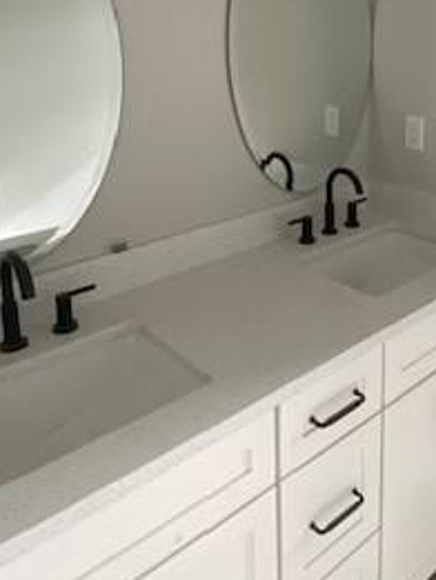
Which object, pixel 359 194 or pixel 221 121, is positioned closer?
pixel 221 121

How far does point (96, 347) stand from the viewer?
1.36 metres

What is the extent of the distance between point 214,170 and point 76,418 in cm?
67

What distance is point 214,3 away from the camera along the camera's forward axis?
1.42 metres

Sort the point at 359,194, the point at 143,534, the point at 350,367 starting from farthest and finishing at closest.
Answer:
the point at 359,194 → the point at 350,367 → the point at 143,534

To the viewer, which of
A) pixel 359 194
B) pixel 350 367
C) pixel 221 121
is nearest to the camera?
pixel 350 367

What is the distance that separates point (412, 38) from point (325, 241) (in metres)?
0.69

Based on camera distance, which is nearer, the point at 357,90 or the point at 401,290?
the point at 401,290

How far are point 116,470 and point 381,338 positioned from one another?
1.90 feet

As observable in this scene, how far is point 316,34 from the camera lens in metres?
1.66

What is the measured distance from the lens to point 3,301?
50.9 inches

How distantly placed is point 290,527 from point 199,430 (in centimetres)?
36

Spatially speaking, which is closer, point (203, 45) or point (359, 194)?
point (203, 45)

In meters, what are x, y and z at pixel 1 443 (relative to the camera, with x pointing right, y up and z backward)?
(-0.40, -0.26, -1.31)

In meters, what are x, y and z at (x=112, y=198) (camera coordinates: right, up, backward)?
(-0.25, 0.23, -1.44)

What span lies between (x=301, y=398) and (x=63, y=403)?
498mm

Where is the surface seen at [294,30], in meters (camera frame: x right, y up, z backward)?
(0.22, 0.77, -1.60)

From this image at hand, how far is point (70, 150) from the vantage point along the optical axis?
53.4 inches

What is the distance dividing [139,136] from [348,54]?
788mm

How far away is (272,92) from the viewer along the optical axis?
5.35 ft

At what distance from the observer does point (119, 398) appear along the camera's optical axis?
1.39m

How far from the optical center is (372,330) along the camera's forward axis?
1267 millimetres

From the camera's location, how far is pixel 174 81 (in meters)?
1.43
